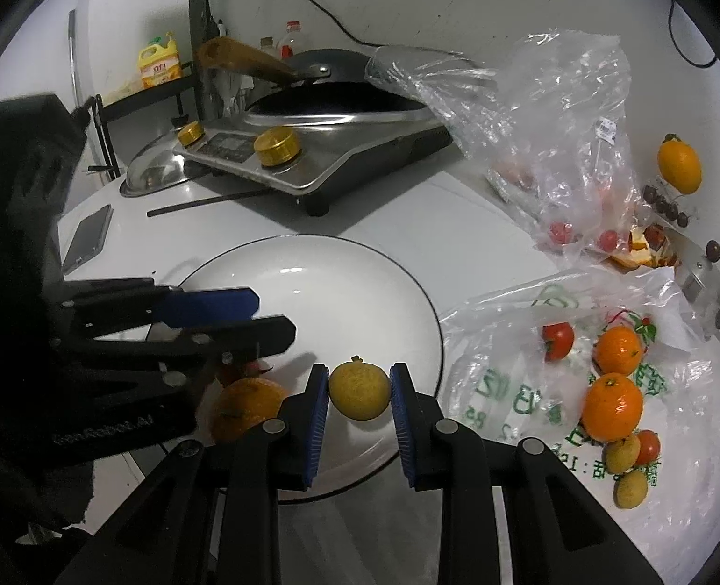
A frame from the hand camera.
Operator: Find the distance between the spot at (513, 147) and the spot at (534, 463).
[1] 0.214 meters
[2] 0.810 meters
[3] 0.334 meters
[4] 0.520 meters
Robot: [3]
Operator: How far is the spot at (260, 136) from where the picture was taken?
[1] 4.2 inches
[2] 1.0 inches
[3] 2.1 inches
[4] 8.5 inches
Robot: [4]
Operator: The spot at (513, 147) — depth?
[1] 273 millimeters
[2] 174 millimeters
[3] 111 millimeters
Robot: [1]
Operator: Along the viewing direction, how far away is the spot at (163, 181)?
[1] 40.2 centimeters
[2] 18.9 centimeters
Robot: [1]
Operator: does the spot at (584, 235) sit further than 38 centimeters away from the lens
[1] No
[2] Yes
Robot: [1]
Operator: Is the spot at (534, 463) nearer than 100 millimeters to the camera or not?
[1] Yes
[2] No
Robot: [1]
